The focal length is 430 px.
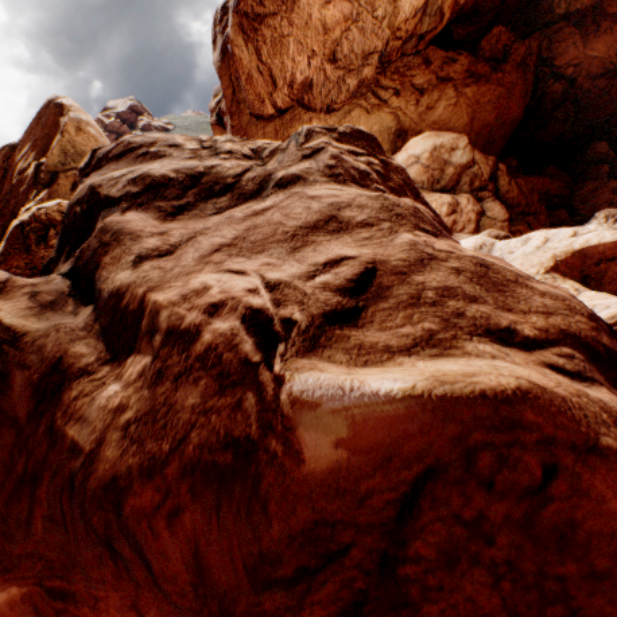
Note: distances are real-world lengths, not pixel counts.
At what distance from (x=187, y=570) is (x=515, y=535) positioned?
167 inches

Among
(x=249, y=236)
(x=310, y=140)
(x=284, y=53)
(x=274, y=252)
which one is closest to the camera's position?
(x=274, y=252)

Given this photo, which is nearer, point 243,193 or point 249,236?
point 249,236

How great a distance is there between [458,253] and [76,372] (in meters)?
7.48

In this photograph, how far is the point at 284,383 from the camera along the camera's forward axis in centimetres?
564

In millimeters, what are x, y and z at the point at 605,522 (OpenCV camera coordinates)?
(3245, 2323, 5121)

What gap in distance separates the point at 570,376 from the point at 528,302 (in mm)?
1512

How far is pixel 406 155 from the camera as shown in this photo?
83.5 feet

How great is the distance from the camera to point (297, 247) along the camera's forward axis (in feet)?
26.1

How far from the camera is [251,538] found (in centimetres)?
557

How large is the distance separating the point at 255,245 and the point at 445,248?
364cm

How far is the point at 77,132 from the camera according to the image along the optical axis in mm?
23576

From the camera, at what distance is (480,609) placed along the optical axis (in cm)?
523

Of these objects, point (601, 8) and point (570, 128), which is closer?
point (601, 8)

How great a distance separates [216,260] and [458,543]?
5.49m

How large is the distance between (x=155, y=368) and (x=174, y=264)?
91.3 inches

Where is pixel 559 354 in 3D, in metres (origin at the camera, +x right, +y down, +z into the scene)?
(3.77, 0.67, 6.82)

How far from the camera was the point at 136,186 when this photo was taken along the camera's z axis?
437 inches

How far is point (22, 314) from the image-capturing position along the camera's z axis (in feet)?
30.0

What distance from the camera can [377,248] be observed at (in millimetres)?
8052

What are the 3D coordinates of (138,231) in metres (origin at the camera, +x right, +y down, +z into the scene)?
(-3.89, -1.78, 9.48)

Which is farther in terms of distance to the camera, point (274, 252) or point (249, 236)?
point (249, 236)

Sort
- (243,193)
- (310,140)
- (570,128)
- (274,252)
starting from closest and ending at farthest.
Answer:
1. (274,252)
2. (243,193)
3. (310,140)
4. (570,128)
